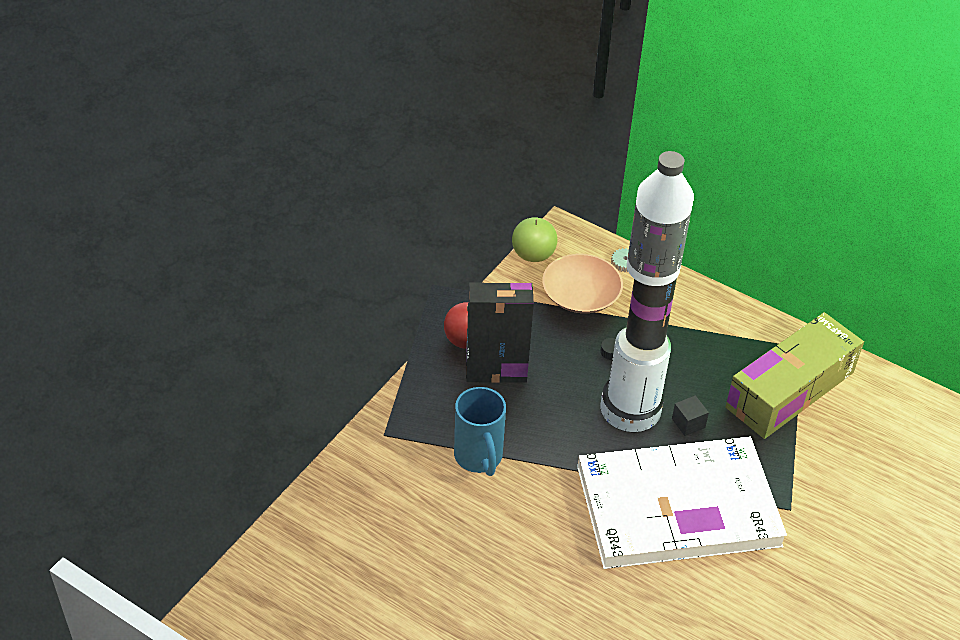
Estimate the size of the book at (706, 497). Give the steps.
True size ~ 24.4 cm
Opposite edges: (589, 512), (770, 490)
Size in pixels = sqrt((770 - 589)**2 + (512 - 490)**2) = 182 px
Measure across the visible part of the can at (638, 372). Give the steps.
True size ~ 7.1 cm
Opposite edges: (611, 367), (664, 377)
Size in pixels = sqrt((664 - 611)**2 + (377 - 367)**2) = 54 px
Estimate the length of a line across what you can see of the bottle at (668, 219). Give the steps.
True size ~ 6.5 cm
Opposite edges: (634, 213), (688, 223)
Size in pixels = sqrt((688 - 634)**2 + (223 - 213)**2) = 55 px
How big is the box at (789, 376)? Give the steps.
True size ~ 20.5 cm
Opposite edges: (737, 416), (850, 332)
Size in pixels = sqrt((850 - 737)**2 + (416 - 332)**2) = 141 px
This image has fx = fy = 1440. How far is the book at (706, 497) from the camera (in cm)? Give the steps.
Depth = focal length * true size / size in pixels = 1440 * 24.4 / 182 = 193.1 cm
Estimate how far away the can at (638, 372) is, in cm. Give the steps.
Depth = focal length * true size / size in pixels = 1440 * 7.1 / 54 = 189.3 cm
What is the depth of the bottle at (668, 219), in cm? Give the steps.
Depth = focal length * true size / size in pixels = 1440 * 6.5 / 55 = 170.2 cm
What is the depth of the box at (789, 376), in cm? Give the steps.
Depth = focal length * true size / size in pixels = 1440 * 20.5 / 141 = 209.4 cm
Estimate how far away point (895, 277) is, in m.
2.353
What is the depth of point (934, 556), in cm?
186.3
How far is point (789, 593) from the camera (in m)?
1.818
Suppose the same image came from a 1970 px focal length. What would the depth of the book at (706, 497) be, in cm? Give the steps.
Depth = focal length * true size / size in pixels = 1970 * 24.4 / 182 = 264.1 cm
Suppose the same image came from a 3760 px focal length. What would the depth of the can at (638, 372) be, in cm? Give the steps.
Depth = focal length * true size / size in pixels = 3760 * 7.1 / 54 = 494.4 cm
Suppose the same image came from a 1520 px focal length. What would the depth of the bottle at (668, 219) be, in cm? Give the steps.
Depth = focal length * true size / size in pixels = 1520 * 6.5 / 55 = 179.6 cm
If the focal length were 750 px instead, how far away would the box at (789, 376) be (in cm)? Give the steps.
Depth = focal length * true size / size in pixels = 750 * 20.5 / 141 = 109.0 cm
